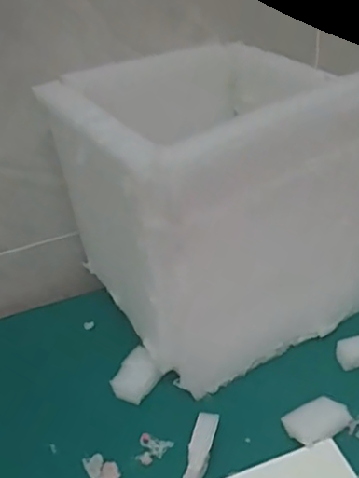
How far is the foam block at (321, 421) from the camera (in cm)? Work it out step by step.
Edge pixels: (289, 436), (345, 405)
Actual size ≈ 5.1 cm
Size in the image = √((345 - 289)² + (436 - 405)²) = 64 px
Focal length ≈ 600 px
Distance = focal length · actual size / size in the image = 600 · 5.1 / 64 = 47.8 cm
